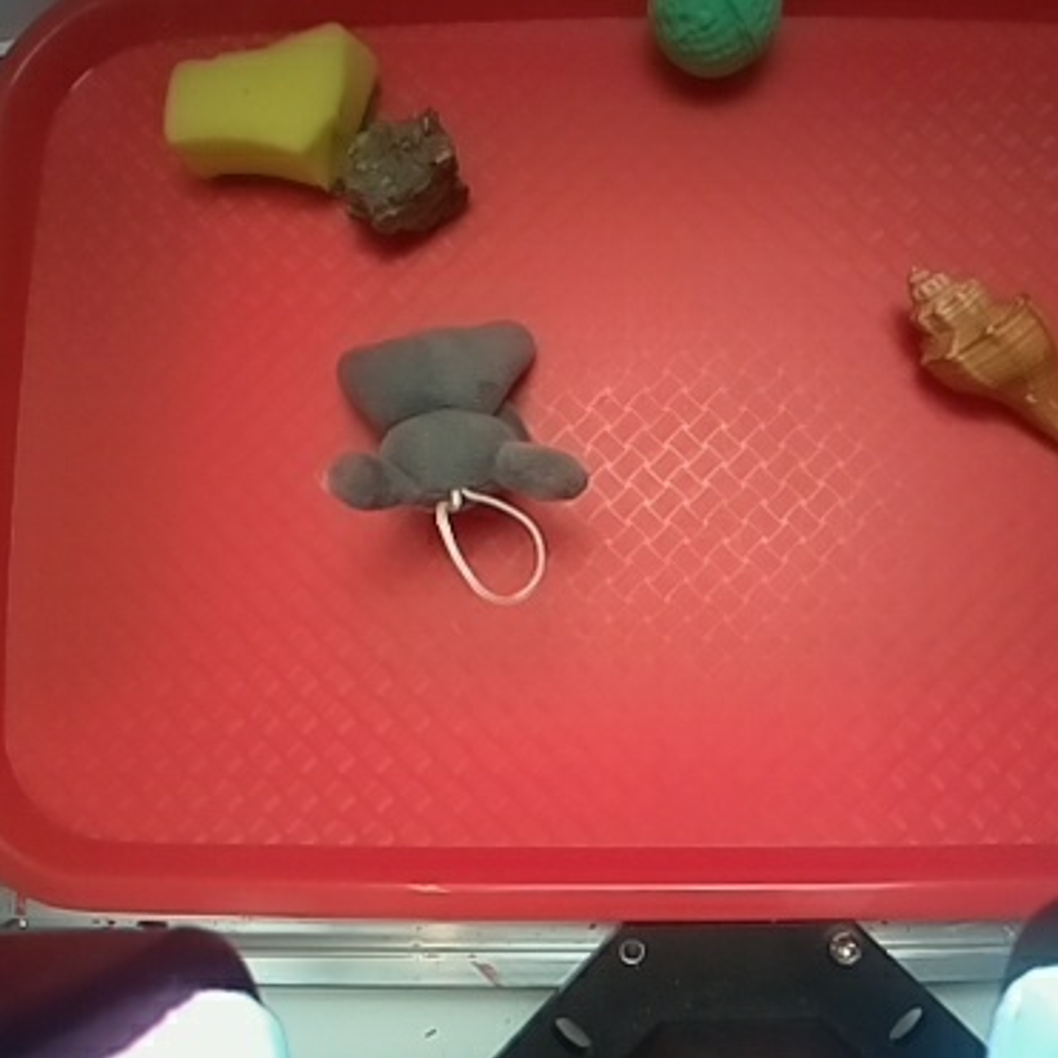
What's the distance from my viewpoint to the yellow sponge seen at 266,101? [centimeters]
Roughly 29.2 centimeters.
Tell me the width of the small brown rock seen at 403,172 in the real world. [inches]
Best guess: 1.6 inches.
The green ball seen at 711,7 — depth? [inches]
Looks like 11.2 inches.
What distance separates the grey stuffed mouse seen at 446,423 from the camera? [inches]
Close to 10.7 inches.
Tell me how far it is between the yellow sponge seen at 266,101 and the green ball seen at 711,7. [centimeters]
Somewhere around 14.5 centimeters.
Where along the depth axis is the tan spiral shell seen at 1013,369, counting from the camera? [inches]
11.2 inches from the camera.
